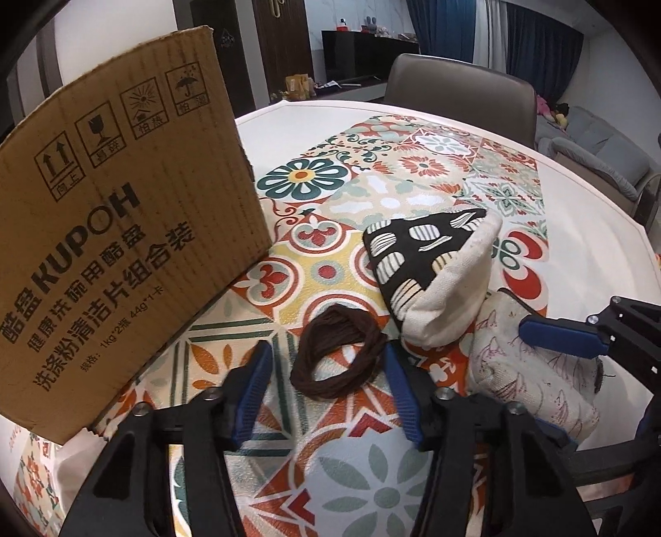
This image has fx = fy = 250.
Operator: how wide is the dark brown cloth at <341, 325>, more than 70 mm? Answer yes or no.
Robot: No.
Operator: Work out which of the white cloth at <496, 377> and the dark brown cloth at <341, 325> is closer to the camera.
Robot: Closer: the white cloth
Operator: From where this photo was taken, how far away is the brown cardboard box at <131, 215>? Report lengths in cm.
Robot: Looks like 8.6 cm.
